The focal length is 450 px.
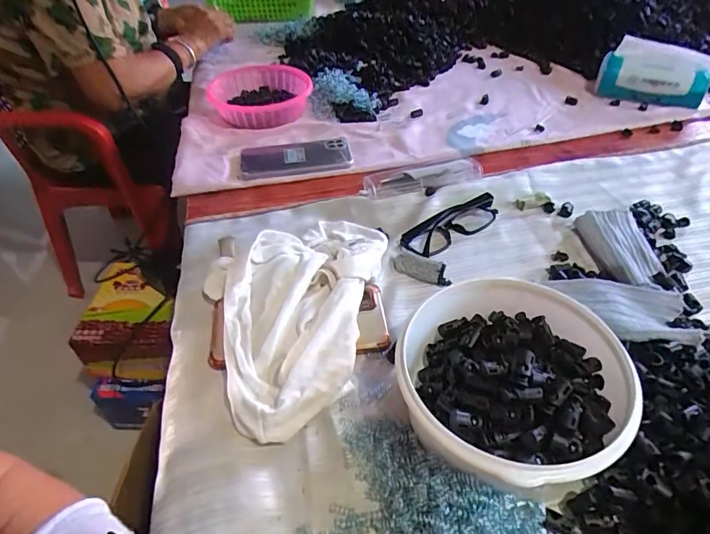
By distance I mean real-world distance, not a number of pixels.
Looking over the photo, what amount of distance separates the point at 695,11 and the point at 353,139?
74.5cm

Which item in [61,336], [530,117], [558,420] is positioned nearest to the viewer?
[558,420]

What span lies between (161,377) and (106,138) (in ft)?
1.481

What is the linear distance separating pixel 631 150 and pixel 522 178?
0.194 meters

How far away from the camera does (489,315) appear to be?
1.301ft

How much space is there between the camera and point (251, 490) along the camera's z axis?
1.097ft

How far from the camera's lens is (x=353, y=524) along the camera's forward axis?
0.318 meters

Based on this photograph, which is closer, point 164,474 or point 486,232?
point 164,474

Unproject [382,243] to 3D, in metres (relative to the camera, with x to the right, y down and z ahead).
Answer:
(0.029, -0.025, 0.482)

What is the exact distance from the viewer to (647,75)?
76.9cm

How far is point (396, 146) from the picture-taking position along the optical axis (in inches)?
29.36

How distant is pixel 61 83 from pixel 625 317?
3.124 feet

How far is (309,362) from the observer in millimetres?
377

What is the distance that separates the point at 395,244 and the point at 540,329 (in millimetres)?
199

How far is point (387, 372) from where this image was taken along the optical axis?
1.347 feet

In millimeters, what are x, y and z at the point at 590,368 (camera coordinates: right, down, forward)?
(180, 77, 345)

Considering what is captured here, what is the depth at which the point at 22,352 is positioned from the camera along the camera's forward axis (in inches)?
56.38

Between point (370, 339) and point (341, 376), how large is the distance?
60mm

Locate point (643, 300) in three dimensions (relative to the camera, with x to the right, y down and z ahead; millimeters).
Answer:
(265, 31, 414)

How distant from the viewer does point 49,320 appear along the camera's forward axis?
142.6 cm

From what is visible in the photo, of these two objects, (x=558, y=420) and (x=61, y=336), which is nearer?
(x=558, y=420)

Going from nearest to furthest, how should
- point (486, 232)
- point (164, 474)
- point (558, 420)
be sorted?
point (558, 420) < point (164, 474) < point (486, 232)

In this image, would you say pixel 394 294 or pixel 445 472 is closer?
pixel 445 472
